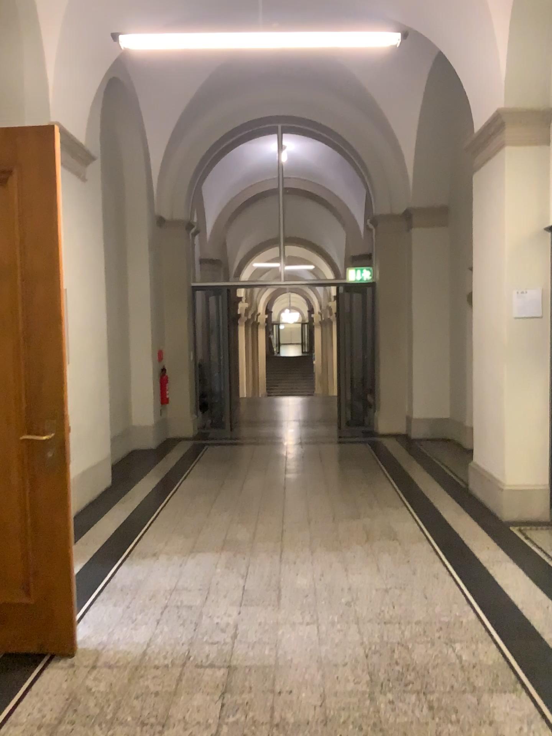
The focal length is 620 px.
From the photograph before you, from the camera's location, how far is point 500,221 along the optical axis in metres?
4.62

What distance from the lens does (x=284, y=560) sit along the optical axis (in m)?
3.91

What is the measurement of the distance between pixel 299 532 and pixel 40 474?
222 centimetres

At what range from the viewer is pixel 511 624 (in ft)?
9.88

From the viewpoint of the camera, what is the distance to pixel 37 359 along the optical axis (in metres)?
2.71

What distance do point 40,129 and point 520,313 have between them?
3.51 m

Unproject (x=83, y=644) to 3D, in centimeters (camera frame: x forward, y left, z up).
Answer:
(289, 91, -131)

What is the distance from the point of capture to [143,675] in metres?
2.61

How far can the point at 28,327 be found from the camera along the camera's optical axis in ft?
8.89

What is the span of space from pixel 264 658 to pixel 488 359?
296 centimetres

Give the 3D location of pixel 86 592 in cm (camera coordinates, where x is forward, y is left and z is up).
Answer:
(345, 107, -127)

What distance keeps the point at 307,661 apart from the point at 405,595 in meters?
0.87

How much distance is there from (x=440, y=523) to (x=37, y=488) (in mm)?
2942

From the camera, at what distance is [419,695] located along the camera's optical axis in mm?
2445

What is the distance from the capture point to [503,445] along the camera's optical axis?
4.65 meters

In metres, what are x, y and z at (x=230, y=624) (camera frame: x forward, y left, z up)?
(3.06, 0.23, -1.28)

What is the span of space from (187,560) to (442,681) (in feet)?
6.13

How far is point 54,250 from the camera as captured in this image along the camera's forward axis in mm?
2672
